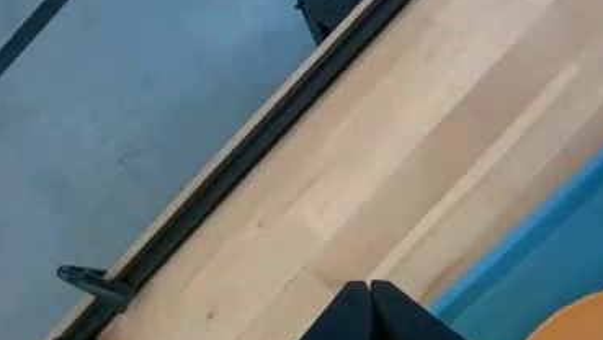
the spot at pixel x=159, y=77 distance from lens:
1634mm
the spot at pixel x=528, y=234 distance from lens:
409mm
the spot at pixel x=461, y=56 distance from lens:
485mm
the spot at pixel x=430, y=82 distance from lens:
486mm
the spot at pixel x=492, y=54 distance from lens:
479mm
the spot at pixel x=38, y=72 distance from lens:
1756mm
